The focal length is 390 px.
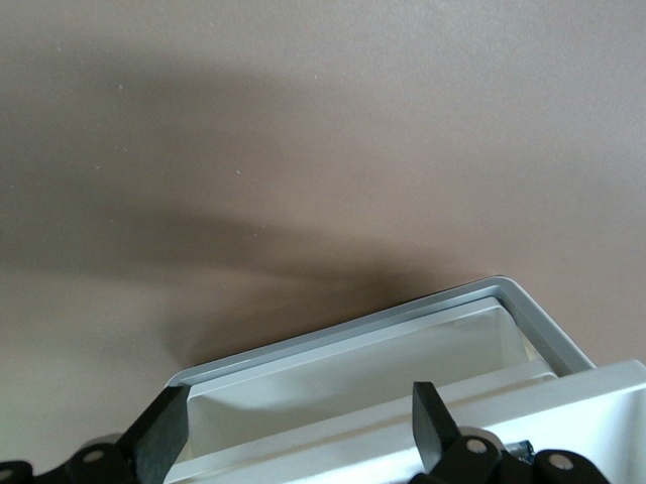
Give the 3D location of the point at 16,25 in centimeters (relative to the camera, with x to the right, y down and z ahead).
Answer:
(-15.9, -11.4, 20.1)

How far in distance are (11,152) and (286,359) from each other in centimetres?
22.4

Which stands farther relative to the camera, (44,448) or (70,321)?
(44,448)

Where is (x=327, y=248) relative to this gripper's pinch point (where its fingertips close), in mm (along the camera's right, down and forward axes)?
(11, -61, 114)

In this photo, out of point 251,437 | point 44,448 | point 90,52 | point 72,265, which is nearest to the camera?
point 90,52

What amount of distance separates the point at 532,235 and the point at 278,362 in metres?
0.21

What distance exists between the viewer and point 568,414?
19.0 centimetres

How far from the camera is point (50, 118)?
8.80 inches

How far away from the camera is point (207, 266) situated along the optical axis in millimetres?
280

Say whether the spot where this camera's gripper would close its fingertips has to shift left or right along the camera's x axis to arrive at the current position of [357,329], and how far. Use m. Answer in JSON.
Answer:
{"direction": "right", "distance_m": 0.034}

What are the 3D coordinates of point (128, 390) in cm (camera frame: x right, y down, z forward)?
(-17.1, 12.5, 33.6)

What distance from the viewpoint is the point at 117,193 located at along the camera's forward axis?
24.8 cm

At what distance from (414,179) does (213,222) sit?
0.14 m

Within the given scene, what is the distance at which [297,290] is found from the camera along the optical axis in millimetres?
295

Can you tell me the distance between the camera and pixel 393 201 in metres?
0.26

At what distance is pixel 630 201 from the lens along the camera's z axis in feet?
0.90

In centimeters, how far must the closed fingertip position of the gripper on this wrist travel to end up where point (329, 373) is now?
14.2

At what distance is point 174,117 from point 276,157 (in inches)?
2.49

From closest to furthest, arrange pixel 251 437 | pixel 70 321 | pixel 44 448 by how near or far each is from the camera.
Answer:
pixel 70 321
pixel 251 437
pixel 44 448

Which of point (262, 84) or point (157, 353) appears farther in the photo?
point (157, 353)

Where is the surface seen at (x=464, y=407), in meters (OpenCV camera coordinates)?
(0.072, 0.084, 0.201)

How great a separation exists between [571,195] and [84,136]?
318mm

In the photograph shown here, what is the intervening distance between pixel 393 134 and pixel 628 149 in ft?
0.52

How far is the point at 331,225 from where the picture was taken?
27.0 cm

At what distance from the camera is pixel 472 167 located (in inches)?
10.05

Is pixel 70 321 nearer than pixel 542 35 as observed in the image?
No

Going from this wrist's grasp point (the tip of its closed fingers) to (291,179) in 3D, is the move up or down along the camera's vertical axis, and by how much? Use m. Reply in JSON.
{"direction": "up", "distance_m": 0.105}
